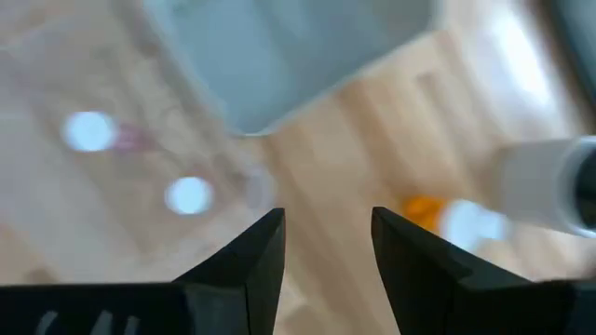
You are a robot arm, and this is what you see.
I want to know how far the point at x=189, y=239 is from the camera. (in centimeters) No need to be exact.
27
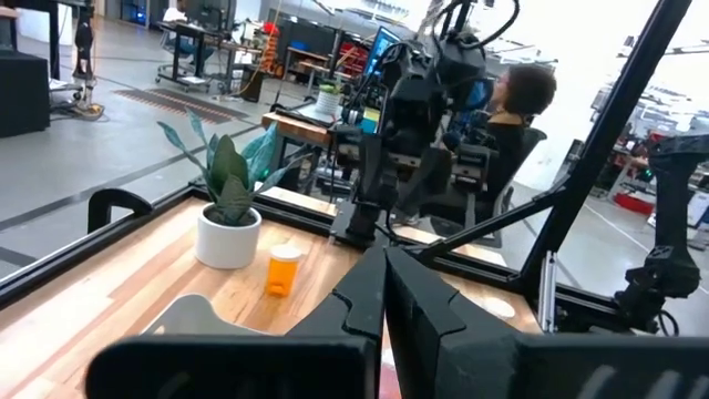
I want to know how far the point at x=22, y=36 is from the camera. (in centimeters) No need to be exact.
375
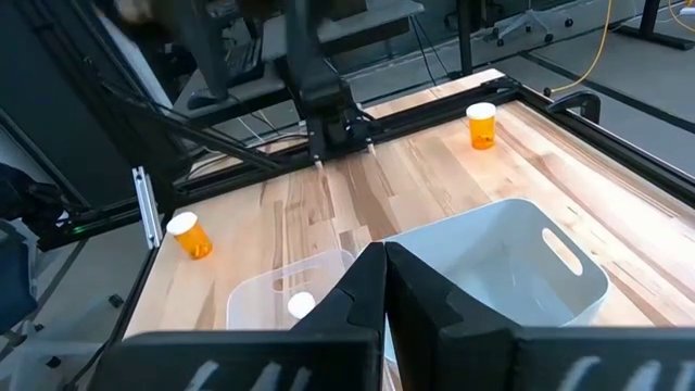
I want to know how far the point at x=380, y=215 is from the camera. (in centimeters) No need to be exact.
53
